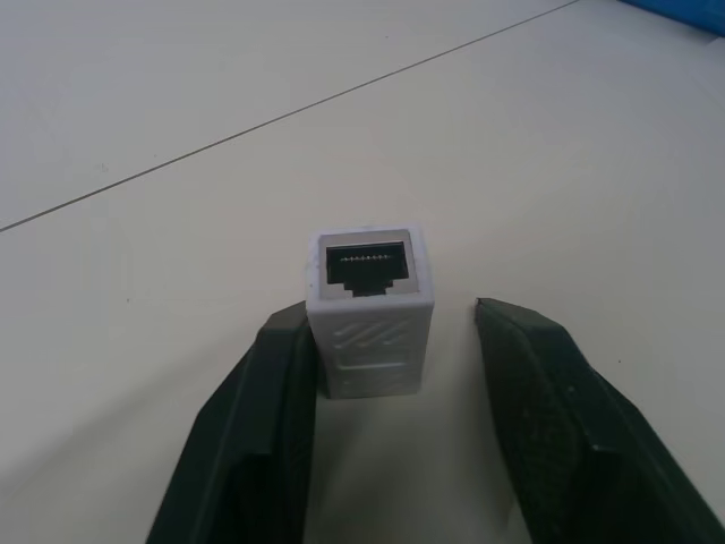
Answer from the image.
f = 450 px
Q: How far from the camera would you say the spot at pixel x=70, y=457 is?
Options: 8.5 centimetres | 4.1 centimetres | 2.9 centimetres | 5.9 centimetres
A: 8.5 centimetres
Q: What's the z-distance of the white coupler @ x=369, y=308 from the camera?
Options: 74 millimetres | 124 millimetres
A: 74 millimetres
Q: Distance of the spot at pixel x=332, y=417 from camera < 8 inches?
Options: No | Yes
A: Yes
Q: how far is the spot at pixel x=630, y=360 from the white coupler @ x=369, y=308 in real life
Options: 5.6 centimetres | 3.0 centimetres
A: 5.6 centimetres
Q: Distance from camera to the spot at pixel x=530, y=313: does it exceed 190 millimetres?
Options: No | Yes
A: No
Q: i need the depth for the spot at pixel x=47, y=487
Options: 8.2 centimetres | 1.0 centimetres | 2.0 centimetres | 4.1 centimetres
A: 8.2 centimetres
